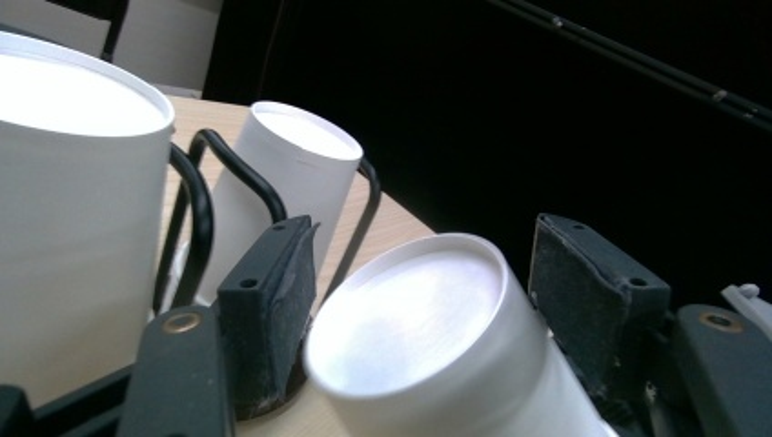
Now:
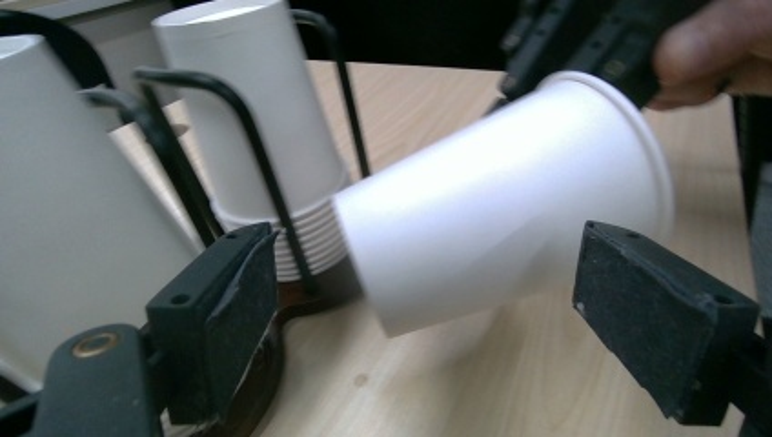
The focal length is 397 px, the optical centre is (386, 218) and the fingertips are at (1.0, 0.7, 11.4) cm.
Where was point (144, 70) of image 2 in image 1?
[212, 135]
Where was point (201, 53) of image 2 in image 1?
[274, 163]
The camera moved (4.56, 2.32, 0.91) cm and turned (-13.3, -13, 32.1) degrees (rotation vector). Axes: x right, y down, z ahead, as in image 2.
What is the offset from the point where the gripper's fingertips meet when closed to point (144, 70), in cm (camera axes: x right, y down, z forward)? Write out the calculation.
Same point in image 1: (212, 135)
Lens distortion: small
Corrected for the turn = (212, 135) rotated by (13.3, 13, -32.1) degrees = (261, 129)
Parallax in x = 261 - 144 = 117 px
Pixels from centre = 261 - 386 = -125 px
Depth = (focal length * move right - pixels from centre * move ahead) / parallax = (397 * 4.56 - (-125) * 0.91) / 117 = (1810.32 - (-113.75)) / 117 = 1924.07 / 117 = 16.4 cm
Right of the camera = (x - centre x) * depth / focal length = (144 - 386) * 16.4 / 397 = -10.0 cm
Down from the camera = (y - centre y) * depth / focal length = (70 - 218) * 16.4 / 397 = -6.1 cm
Offset = (right, down, depth) - fingertips = (-10.0, -6.1, 16.4) - (1.0, 0.7, 11.4) = (-11.0, -6.8, 5.0) cm
Would the fingertips close on that exact spot? no
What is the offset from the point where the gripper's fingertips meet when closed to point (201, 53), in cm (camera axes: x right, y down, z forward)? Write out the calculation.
Same point in image 1: (274, 163)
Lens distortion: small
Corrected for the turn = (274, 163) rotated by (13.3, 13, -32.1) degrees = (323, 119)
Parallax in x = 323 - 201 = 122 px
Pixels from centre = 323 - 386 = -63 px
Depth = (focal length * move right - pixels from centre * move ahead) / parallax = (397 * 4.56 - (-63) * 0.91) / 122 = (1810.32 - (-57.33)) / 122 = 1867.65 / 122 = 15.3 cm
Right of the camera = (x - centre x) * depth / focal length = (201 - 386) * 15.3 / 397 = -7.1 cm
Down from the camera = (y - centre y) * depth / focal length = (53 - 218) * 15.3 / 397 = -6.4 cm
Offset = (right, down, depth) - fingertips = (-7.1, -6.4, 15.3) - (1.0, 0.7, 11.4) = (-8.1, -7.1, 3.9) cm
Would the fingertips close on that exact spot? no
